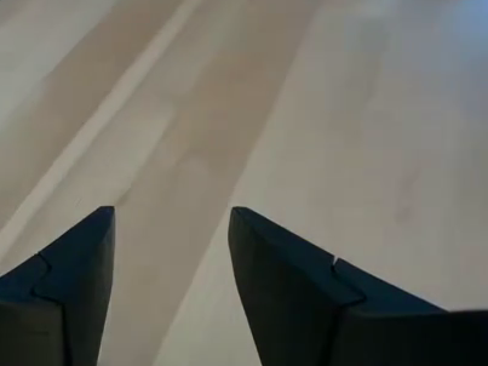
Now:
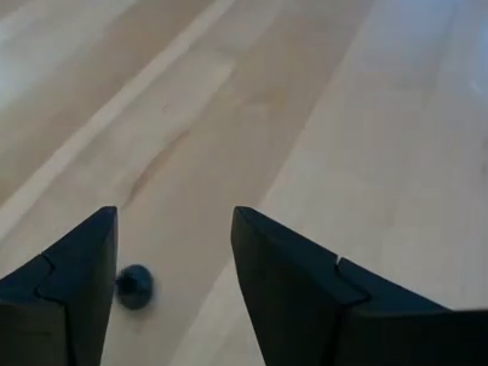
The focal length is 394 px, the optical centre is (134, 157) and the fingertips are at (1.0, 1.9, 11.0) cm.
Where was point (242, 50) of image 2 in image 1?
[179, 100]
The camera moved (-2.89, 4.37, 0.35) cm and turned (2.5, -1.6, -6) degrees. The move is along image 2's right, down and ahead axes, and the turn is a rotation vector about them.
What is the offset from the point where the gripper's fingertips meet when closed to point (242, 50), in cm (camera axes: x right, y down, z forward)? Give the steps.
Same point in image 1: (179, 100)
Lens distortion: small
Without the rotation = (179, 100) rotated by (-2.5, 1.6, 6) degrees = (195, 123)
Parallax in y = 123 - 50 = 73 px
Pixels from centre = 123 - 157 = -34 px
Depth = (focal length * move down - pixels from centre * move ahead) / parallax = (394 * 4.37 - (-34) * 0.35) / 73 = (1721.78 - (-11.9)) / 73 = 1733.68 / 73 = 23.7 cm
Right of the camera = (x - centre x) * depth / focal length = (242 - 134) * 23.7 / 394 = 6.5 cm
Down from the camera = (y - centre y) * depth / focal length = (50 - 157) * 23.7 / 394 = -6.4 cm
Offset = (right, down, depth) - fingertips = (6.5, -6.4, 23.7) - (1.0, 1.9, 11.0) = (5.5, -8.3, 12.7) cm
Between the fingers? no
